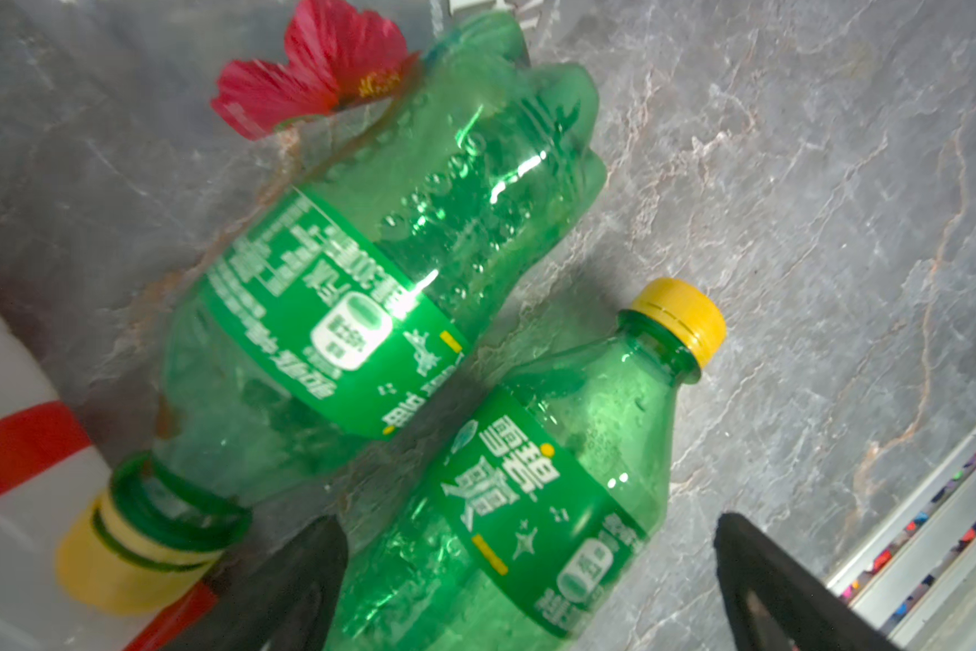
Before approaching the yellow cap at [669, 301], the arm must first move 1.8 inches to the right and 1.7 inches up.
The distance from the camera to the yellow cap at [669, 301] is 4.5 inches.
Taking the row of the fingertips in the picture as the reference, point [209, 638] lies below it.
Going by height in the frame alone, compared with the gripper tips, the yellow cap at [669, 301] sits higher.
